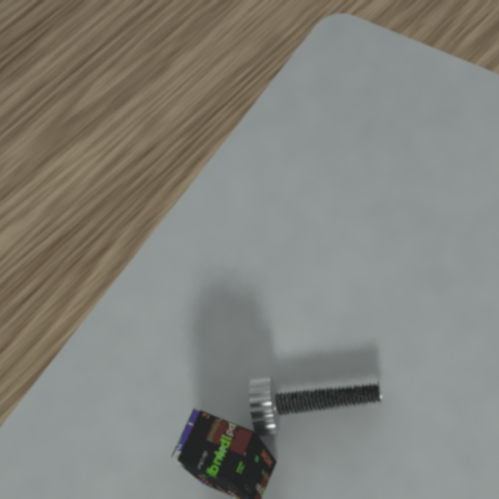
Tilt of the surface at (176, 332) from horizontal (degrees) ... 0°
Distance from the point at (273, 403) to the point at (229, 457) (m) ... 0.055 meters
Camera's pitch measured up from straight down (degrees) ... 29°
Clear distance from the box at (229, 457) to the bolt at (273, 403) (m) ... 0.006 meters
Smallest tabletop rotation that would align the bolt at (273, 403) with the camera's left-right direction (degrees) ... 3°
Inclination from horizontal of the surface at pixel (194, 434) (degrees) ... 0°
